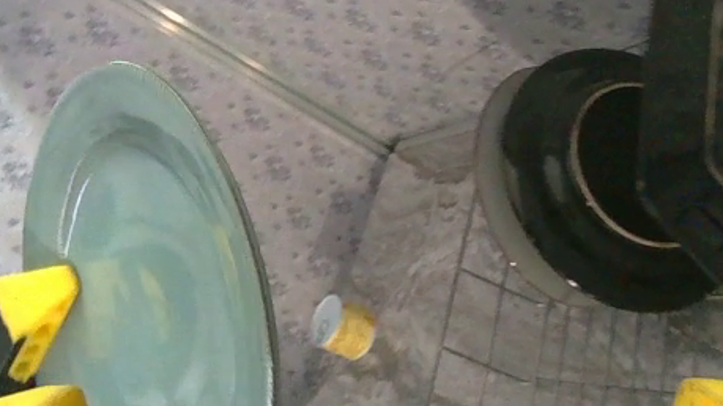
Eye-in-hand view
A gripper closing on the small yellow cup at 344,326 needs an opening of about 93mm.
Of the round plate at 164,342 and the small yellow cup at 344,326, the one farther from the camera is the small yellow cup.
